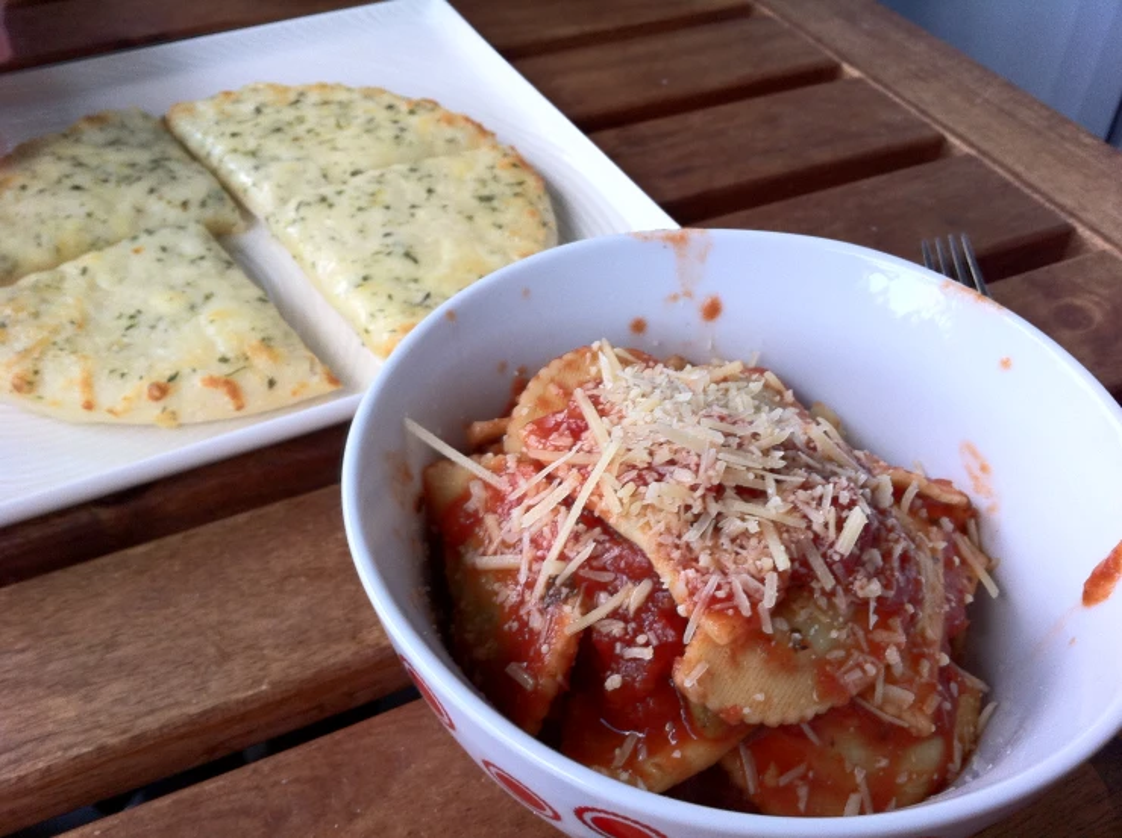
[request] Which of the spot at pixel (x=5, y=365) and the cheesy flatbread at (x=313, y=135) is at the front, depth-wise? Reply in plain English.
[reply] Checking the spot at pixel (x=5, y=365) against the cheesy flatbread at (x=313, y=135), the one with less depth is the spot at pixel (x=5, y=365).
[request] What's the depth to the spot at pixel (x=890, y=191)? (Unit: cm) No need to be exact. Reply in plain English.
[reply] The distance between the lens and the spot at pixel (x=890, y=191) is 55 cm.
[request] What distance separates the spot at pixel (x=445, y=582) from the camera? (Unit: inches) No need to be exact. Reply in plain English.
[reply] From the viewpoint of this photo, the spot at pixel (x=445, y=582) is 13 in away.
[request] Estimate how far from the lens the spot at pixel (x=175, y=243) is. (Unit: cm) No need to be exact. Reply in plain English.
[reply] Relative to the camera, the spot at pixel (x=175, y=243) sits at a depth of 53 cm.
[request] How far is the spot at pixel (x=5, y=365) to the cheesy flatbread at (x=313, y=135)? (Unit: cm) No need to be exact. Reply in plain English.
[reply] From the spot at pixel (x=5, y=365) to the cheesy flatbread at (x=313, y=135) it is 18 cm.
